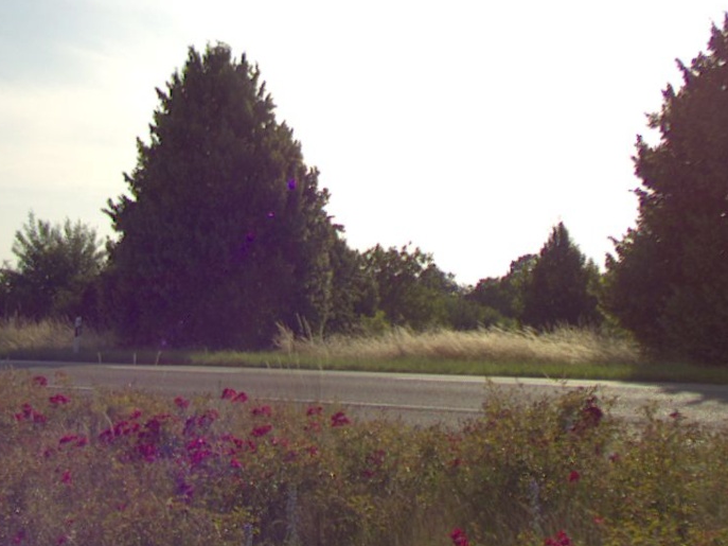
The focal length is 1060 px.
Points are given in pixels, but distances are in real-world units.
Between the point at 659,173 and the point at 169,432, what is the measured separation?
2002 cm

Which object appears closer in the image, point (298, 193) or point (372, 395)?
point (372, 395)

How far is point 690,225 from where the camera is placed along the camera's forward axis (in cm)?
2559

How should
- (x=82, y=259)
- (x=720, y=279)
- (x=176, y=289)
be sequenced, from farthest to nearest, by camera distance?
(x=82, y=259)
(x=176, y=289)
(x=720, y=279)

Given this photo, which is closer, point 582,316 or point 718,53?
point 718,53

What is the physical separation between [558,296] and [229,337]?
64.0 ft

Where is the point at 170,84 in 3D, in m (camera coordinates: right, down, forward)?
(-6.27, -5.90, 33.49)

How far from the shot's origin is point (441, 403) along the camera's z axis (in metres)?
13.7

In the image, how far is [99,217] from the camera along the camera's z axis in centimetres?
3206

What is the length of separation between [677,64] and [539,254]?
2172cm

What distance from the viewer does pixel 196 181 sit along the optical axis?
3094cm

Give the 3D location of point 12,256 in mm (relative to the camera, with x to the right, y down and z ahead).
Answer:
(-20285, -960, 58714)

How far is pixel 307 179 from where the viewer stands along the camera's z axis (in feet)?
108

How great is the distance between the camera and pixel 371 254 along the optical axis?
72292 millimetres

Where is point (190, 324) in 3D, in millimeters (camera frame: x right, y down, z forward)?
(-5095, 1469, 30406)

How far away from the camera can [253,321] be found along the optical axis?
30.9 m

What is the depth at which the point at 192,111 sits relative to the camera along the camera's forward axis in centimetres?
3164

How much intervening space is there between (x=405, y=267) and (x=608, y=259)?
155 feet

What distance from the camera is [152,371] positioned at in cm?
2029

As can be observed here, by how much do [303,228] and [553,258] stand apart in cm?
1914

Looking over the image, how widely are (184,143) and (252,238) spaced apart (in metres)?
3.64

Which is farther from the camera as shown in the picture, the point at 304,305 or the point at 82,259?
the point at 82,259

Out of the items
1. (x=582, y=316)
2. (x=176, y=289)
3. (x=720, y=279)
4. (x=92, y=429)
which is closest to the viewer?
(x=92, y=429)
